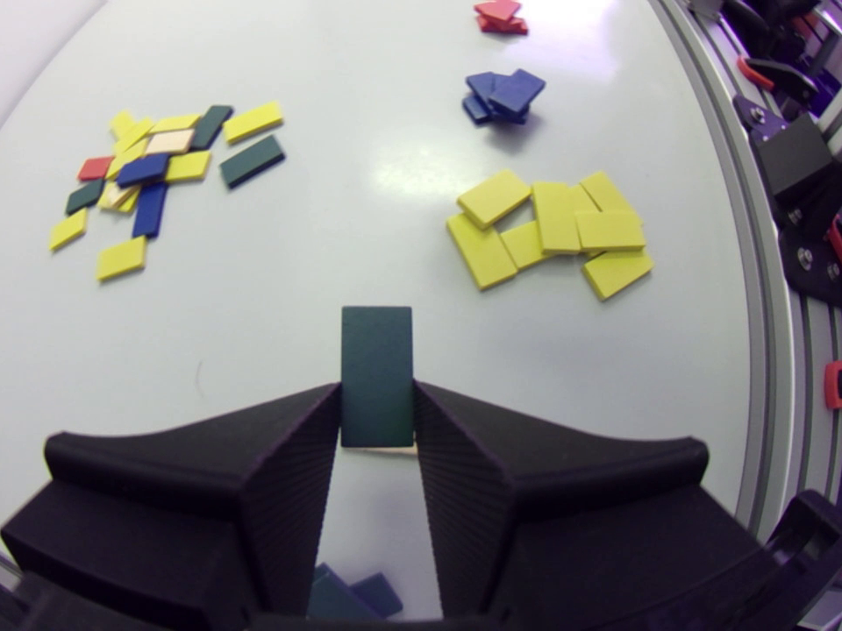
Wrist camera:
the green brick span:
5.3 centimetres.
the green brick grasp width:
2.6 centimetres.
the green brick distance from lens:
14.2 centimetres.
